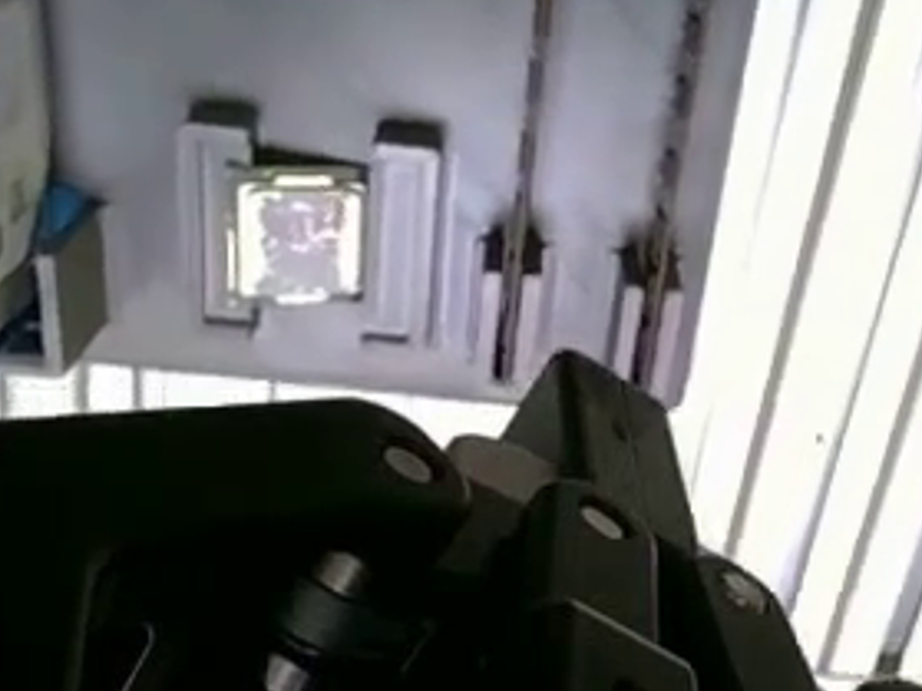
With the gripper opened to 2 cm, will the square silver chip fit between the fingers? (Y/N)

N

If I'm looking through this camera, how far away is the ram?

~32.2 cm

